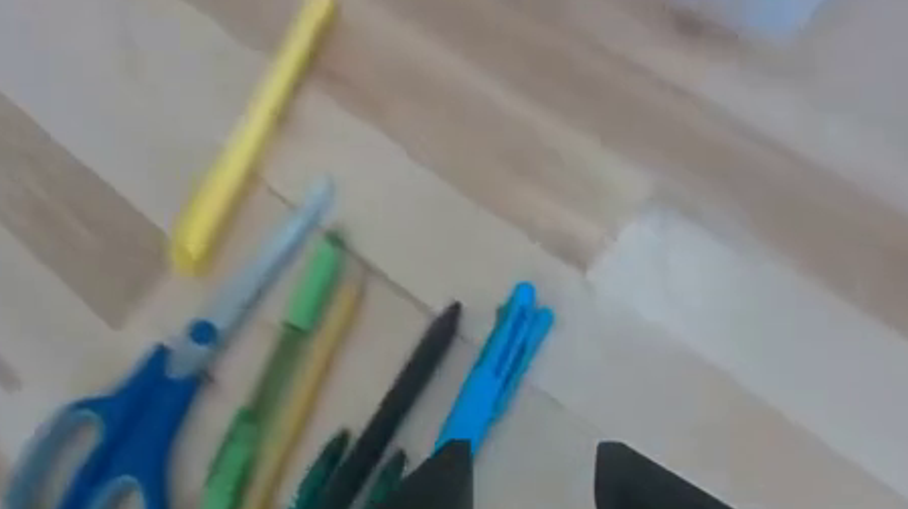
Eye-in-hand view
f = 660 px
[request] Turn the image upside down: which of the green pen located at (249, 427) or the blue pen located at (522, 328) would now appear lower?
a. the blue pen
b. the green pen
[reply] a.
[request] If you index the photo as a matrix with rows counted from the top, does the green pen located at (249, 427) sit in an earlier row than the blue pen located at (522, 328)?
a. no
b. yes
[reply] a.
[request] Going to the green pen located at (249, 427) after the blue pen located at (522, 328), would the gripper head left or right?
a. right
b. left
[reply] b.
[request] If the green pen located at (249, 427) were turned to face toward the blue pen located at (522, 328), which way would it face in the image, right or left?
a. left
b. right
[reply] b.
